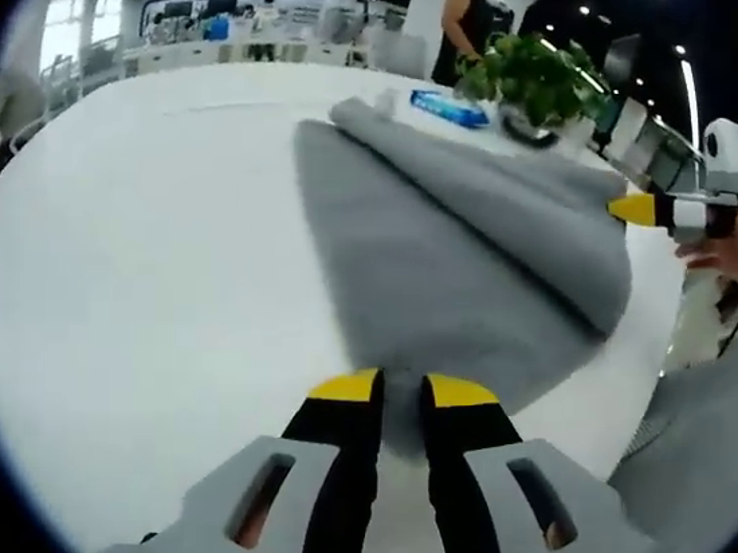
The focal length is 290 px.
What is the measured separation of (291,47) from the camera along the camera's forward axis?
6.667ft

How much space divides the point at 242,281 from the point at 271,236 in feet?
0.136

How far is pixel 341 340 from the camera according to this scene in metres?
0.141

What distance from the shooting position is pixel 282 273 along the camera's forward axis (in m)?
0.164

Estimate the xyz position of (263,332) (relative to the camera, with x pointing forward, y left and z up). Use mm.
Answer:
(136, 54, -29)

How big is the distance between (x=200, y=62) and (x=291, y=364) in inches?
105.09

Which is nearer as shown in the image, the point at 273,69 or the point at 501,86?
the point at 501,86

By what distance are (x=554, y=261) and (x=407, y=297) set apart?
114 mm

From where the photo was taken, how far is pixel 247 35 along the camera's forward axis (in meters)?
1.885

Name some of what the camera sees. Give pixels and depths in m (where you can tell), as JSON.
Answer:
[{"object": "white table", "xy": [144, 281]}, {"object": "grey towel", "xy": [454, 253], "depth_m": 0.189}, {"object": "person", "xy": [474, 19]}]

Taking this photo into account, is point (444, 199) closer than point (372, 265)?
No

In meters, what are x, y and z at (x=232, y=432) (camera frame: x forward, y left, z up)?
(0.099, 0.060, -0.067)

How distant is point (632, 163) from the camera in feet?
10.525

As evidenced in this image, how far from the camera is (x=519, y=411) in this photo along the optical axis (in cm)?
12.5

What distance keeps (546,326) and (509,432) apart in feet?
0.391

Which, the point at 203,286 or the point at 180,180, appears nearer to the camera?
the point at 203,286

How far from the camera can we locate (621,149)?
330.0 centimetres

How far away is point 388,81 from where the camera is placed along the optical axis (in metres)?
0.774
